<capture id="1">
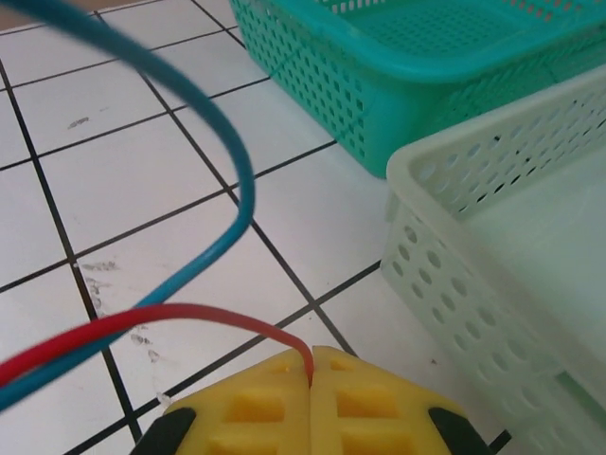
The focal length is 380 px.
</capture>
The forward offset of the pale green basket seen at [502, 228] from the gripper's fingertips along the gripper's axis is 0.140 m.
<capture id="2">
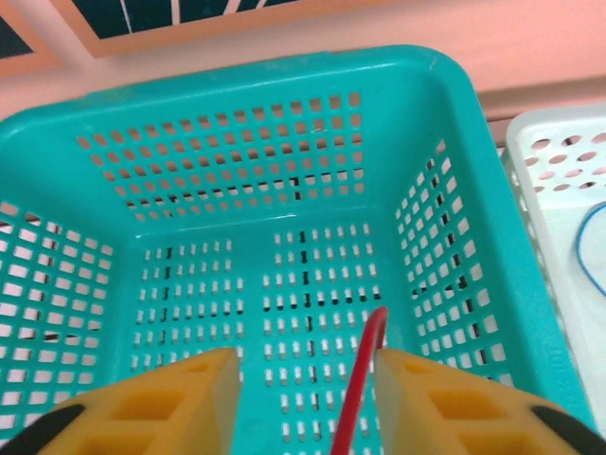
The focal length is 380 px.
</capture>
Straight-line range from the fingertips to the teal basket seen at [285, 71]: 0.150 m.
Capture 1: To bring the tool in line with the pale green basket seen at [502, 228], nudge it right.
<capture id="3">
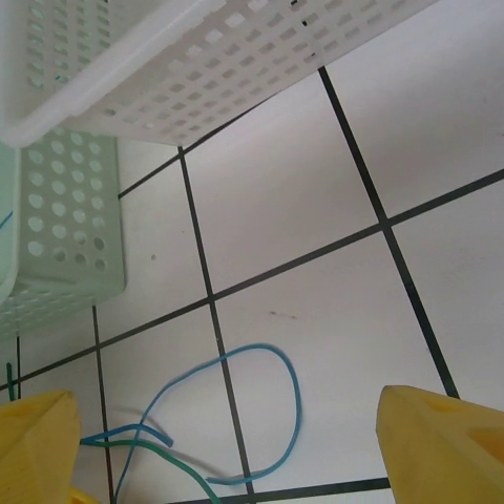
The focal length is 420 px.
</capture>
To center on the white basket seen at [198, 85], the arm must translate left.
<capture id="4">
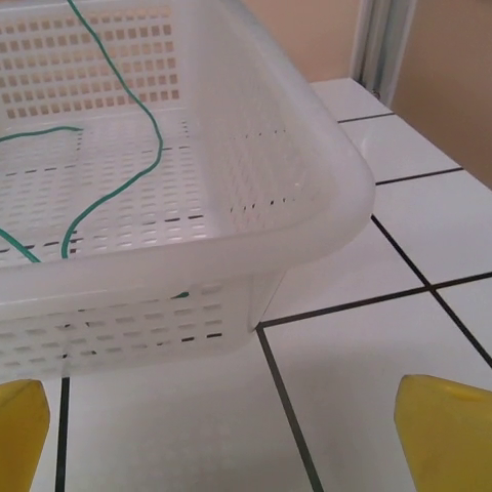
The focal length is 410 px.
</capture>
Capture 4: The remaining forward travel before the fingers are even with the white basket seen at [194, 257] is 0.025 m.
